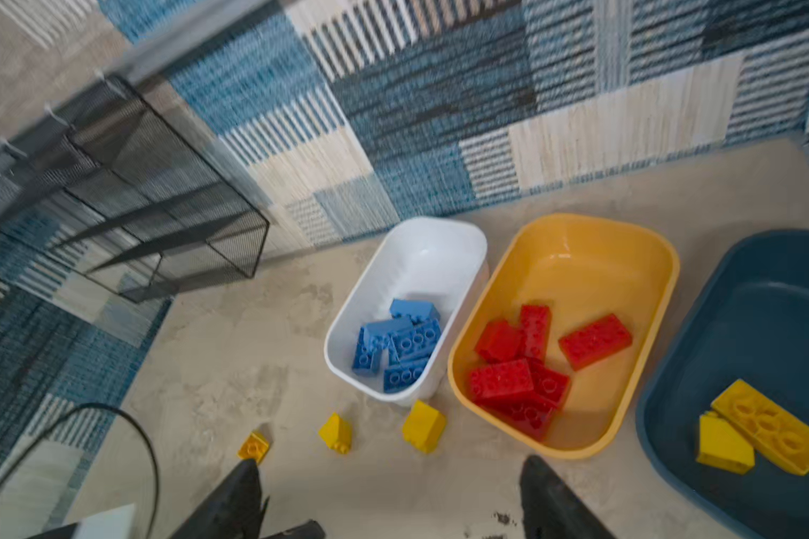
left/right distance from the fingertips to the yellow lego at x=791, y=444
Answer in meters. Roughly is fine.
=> 0.32m to the right, roughly.
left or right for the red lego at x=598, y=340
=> Pretty sure it's right.
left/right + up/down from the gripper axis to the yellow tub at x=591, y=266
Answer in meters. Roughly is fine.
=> Go 0.26m to the right and 0.10m down.
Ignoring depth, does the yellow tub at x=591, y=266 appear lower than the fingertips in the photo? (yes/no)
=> No.
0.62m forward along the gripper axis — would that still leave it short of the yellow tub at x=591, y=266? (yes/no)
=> no
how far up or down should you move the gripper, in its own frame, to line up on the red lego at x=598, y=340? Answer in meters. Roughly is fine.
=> The gripper should go 0.14m down.
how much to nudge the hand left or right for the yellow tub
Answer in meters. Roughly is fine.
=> Estimate: 0.26m to the right.
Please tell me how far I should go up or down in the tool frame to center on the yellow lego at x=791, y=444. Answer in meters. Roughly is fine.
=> Go 0.15m down.
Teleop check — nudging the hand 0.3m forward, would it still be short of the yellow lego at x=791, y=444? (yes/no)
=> no
